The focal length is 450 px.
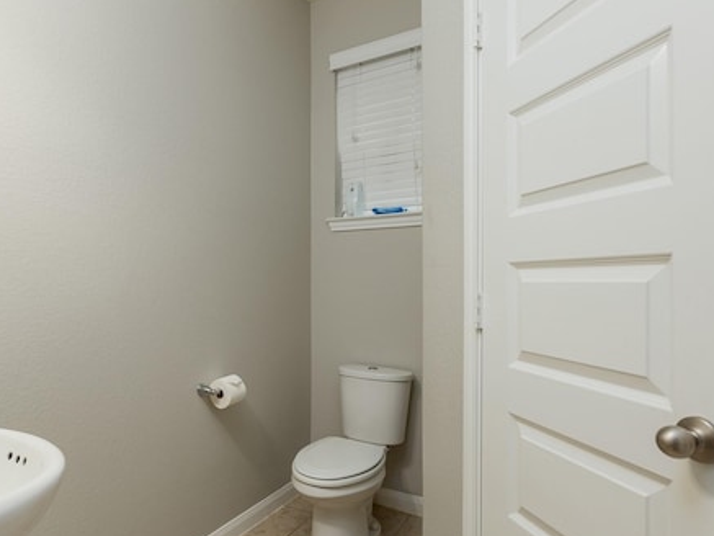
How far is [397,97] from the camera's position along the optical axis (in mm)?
2437

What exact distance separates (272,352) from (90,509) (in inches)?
40.9

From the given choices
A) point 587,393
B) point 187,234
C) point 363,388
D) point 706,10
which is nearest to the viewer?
point 706,10

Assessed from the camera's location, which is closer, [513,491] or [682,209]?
[682,209]

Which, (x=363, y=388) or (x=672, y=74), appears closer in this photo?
(x=672, y=74)

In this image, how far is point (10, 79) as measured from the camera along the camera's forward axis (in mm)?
1149

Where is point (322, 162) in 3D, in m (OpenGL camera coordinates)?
(-0.21, 0.59, -2.55)

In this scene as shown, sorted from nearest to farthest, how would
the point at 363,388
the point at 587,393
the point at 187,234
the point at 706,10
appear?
the point at 706,10 < the point at 587,393 < the point at 187,234 < the point at 363,388

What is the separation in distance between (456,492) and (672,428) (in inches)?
27.8

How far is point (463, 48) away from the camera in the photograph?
4.21 feet

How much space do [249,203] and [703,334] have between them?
1720mm

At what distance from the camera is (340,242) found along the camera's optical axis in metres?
2.48

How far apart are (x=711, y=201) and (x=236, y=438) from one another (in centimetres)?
183

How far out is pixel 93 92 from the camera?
4.51ft

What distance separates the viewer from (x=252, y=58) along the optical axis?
2.11 meters

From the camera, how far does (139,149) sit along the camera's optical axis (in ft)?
5.04

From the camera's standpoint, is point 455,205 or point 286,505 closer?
point 455,205

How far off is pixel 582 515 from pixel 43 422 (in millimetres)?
1379

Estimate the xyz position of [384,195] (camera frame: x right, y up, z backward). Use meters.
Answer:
(0.13, 0.39, -2.47)

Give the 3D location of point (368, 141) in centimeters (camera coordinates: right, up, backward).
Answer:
(4, 68, -250)

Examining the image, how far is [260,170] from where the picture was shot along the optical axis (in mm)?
2162

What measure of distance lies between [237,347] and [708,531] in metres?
1.62

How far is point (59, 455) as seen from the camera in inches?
29.0
